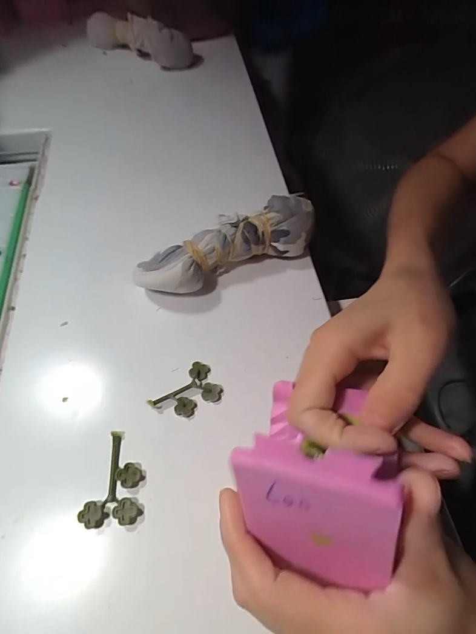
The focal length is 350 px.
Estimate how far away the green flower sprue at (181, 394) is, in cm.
24.5
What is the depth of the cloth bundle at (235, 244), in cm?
29.0
